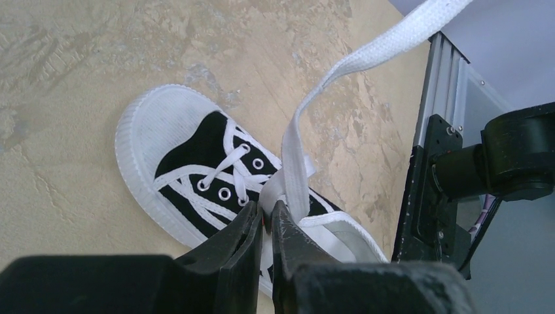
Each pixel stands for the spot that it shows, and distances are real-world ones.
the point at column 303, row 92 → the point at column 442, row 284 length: 306 millimetres.
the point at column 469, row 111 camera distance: 492 millimetres.
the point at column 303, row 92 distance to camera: 324 millimetres.
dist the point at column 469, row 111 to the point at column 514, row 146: 243 millimetres.
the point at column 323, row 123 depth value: 326 millimetres.
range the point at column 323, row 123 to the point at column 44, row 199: 258 millimetres.
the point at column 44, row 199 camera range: 184 millimetres.
